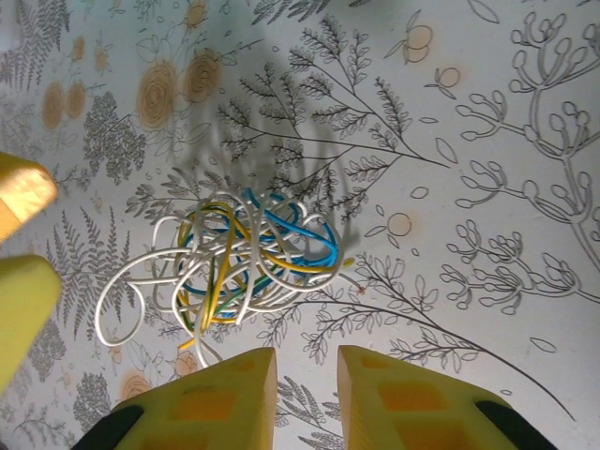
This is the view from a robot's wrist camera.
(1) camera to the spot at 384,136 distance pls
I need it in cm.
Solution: 14.1 centimeters.
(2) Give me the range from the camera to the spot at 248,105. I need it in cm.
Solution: 18.1 centimeters.
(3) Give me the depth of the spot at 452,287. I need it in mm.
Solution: 126 millimeters.
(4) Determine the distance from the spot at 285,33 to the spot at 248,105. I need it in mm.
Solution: 37 millimeters.
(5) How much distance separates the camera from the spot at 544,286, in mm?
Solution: 111 millimeters.
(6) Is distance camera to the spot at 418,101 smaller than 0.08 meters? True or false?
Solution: False.
